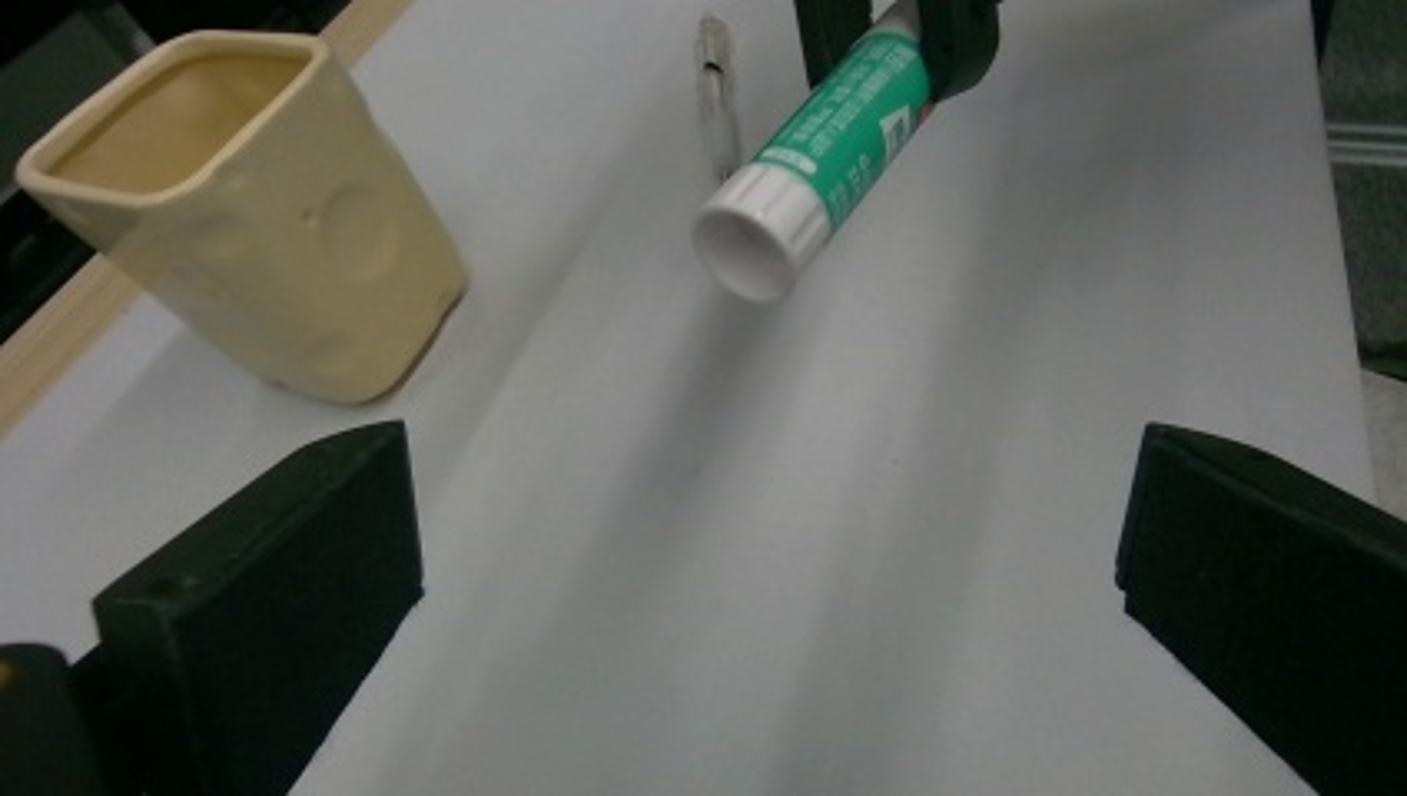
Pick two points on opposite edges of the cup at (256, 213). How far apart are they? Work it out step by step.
Actual span ≈ 10.0 cm
Edges: (177, 311), (357, 90)
Span in pixels = √((357 − 177)² + (311 − 90)²) = 285 px
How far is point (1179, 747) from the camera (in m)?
0.176
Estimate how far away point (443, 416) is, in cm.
27.7
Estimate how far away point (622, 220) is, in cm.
32.0
